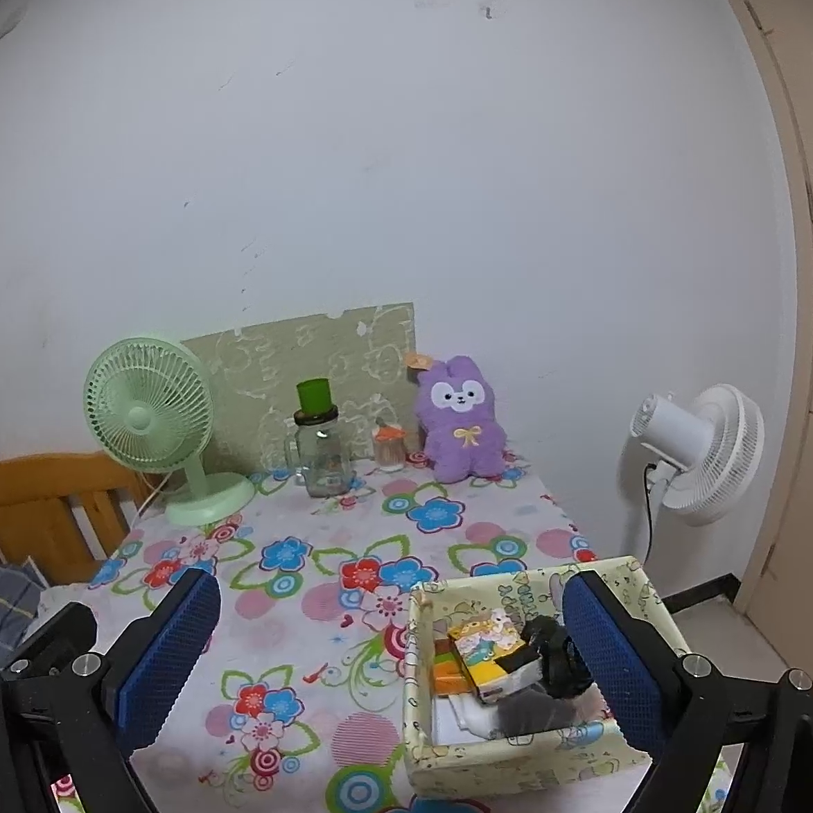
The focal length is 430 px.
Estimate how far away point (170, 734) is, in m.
0.296
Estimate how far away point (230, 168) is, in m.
0.600
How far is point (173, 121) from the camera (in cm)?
54.1
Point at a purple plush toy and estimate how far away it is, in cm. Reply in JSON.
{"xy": [464, 443], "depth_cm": 67.2}
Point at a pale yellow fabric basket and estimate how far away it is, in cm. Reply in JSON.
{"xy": [592, 749], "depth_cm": 19.1}
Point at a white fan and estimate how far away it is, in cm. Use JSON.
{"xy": [707, 446], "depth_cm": 63.8}
